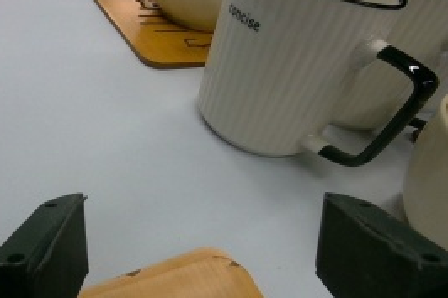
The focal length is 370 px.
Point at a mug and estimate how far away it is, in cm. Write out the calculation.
Position in the image: (298, 36)
Edges: (204, 77), (435, 77)
Apparent size = 435 - 204 = 231 px
Physical size ~ 11.6 cm
Distance = focal length * physical size / apparent size = 370 * 11.6 / 231 = 18.6 cm
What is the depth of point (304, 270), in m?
0.18
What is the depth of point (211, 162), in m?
0.21
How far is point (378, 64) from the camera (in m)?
0.23
